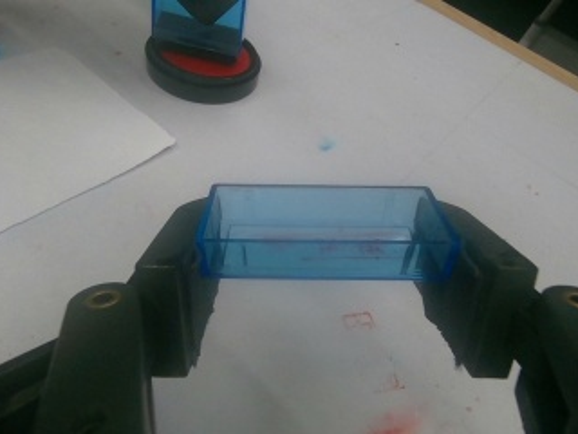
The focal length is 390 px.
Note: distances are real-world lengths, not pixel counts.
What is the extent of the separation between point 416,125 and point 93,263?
21.2cm

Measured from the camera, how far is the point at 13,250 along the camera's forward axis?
14.8 cm

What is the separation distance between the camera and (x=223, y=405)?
0.434ft

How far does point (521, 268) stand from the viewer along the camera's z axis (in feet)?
0.24

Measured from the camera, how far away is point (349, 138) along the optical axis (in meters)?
0.24

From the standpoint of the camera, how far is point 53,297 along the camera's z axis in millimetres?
141

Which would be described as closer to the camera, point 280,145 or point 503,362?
point 503,362

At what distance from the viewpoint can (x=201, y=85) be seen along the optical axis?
21.8 centimetres

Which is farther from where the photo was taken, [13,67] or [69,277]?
[13,67]

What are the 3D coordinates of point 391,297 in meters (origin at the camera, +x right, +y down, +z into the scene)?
(0.045, 0.036, 0.175)

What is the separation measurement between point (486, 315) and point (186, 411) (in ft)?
0.33

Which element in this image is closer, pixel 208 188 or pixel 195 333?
pixel 195 333

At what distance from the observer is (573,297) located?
69mm

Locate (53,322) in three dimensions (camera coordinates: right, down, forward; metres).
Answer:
(-0.082, 0.037, 0.136)

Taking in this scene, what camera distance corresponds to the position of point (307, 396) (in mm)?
141

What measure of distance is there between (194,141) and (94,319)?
0.508ft

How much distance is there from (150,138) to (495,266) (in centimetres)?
17.5
